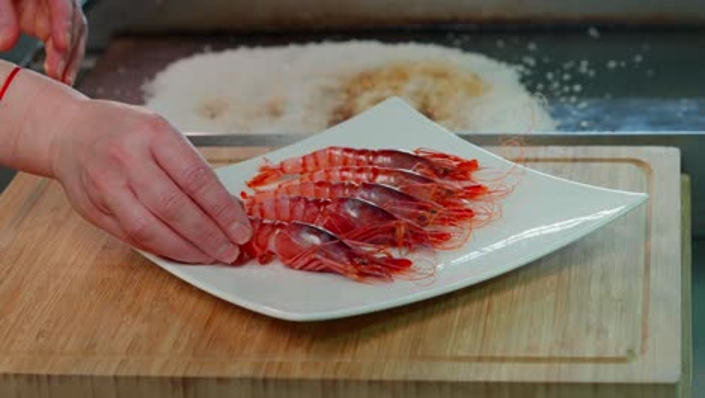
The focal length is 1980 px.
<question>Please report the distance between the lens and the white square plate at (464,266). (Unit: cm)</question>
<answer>125.1 cm</answer>
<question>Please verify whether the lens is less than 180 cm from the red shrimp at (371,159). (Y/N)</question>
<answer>Y</answer>
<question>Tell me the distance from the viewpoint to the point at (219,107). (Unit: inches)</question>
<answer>68.8 in</answer>
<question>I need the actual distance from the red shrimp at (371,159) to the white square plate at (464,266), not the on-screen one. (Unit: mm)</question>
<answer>150 mm</answer>
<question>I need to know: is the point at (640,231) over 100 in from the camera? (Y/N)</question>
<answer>N</answer>
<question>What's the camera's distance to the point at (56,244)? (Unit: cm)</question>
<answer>134.3 cm</answer>
